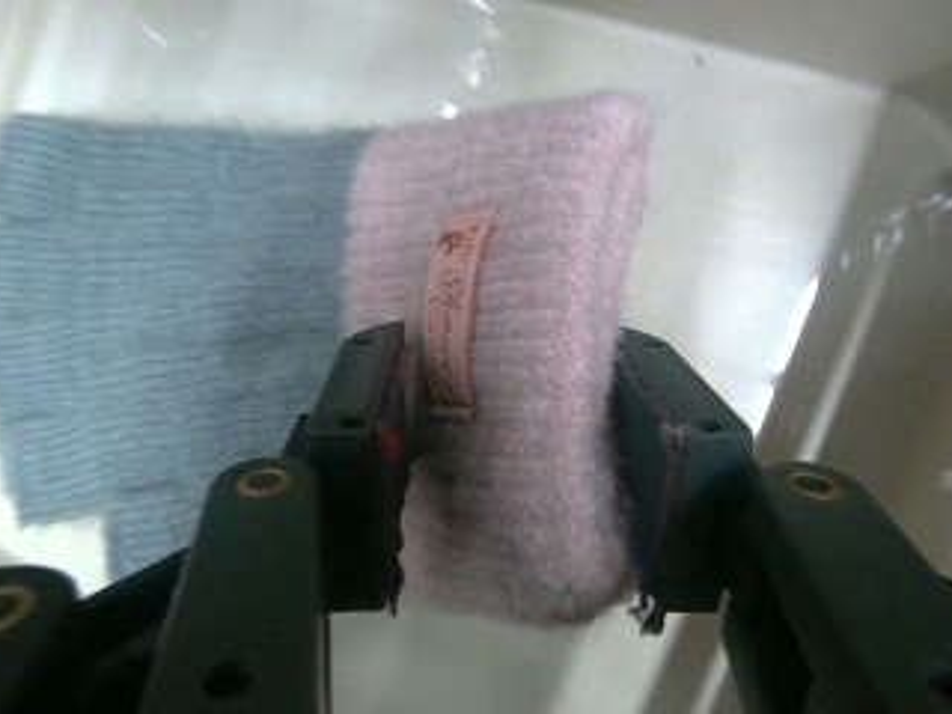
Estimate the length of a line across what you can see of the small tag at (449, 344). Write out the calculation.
True size ~ 3.0 cm
Opposite edges: (441, 414), (464, 216)
Apparent size = sqrt((464 - 441)**2 + (414 - 216)**2) = 199 px
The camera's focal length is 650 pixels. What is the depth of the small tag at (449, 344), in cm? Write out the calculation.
Depth = focal length * true size / apparent size = 650 * 3.0 / 199 = 9.8 cm
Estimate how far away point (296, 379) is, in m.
0.128
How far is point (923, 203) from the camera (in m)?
0.124
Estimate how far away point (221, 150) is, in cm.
14.2
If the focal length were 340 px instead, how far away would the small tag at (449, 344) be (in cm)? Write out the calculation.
Depth = focal length * true size / apparent size = 340 * 3.0 / 199 = 5.1 cm
